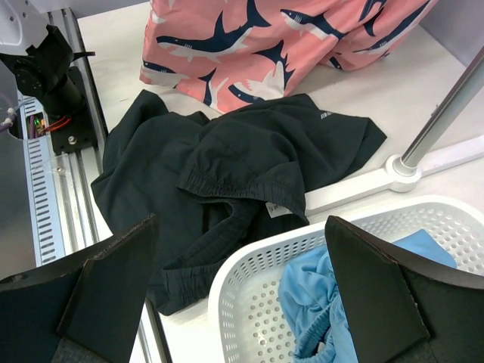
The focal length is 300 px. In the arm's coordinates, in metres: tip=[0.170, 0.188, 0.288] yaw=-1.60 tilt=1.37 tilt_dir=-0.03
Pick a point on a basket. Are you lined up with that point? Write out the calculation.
Basket: at (246, 315)
Spot straight below the gripper: (241, 299)
Error right in the picture ≈ 0.007 m
Error up in the picture ≈ -0.019 m
Picture right, in the arm's axes = (cos(yaw), sin(yaw)) = (cos(-1.60), sin(-1.60)) = (-0.029, -1.000)
Picture up, in the arm's axes = (-sin(yaw), cos(yaw)) = (1.000, -0.029)
Move = error right × picture right + error up × picture up = 0.007 × (-0.029, -1.000) + (-0.019) × (1.000, -0.029) = (-0.019, -0.006) m
New position = tip + move = (0.170, 0.188) + (-0.019, -0.006) = (0.151, 0.182) m
Length of the move = √((-0.019)² + (-0.006)²) = 0.01992 m
Lined up (within 0.02 m)? 0.01992 < 0.02, so yes
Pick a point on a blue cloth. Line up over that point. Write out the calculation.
Blue cloth: at (310, 298)
Spot straight below the gripper: (241, 299)
Error right in the picture ≈ 0.083 m
Error up in the picture ≈ -0.004 m
Picture right, in the arm's axes = (cos(yaw), sin(yaw)) = (cos(-1.60), sin(-1.60)) = (-0.029, -1.000)
Picture up, in the arm's axes = (-sin(yaw), cos(yaw)) = (1.000, -0.029)
Move = error right × picture right + error up × picture up = 0.083 × (-0.029, -1.000) + (-0.004) × (1.000, -0.029) = (-0.006, -0.083) m
New position = tip + move = (0.170, 0.188) + (-0.006, -0.083) = (0.164, 0.105) m
Length of the move = √((-0.006)² + (-0.083)²) = 0.083 m
Lined up before the move (within 0.02 m)? 0.083 ≥ 0.02, so no
